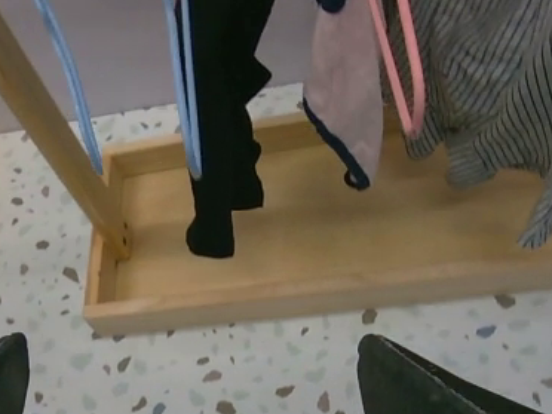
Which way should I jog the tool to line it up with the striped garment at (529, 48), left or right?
Right
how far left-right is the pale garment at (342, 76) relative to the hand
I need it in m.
Right: 0.090 m
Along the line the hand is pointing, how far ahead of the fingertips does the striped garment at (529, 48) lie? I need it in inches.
Around 12.0 in
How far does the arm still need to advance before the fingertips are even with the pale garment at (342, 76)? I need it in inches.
Around 9.6 in
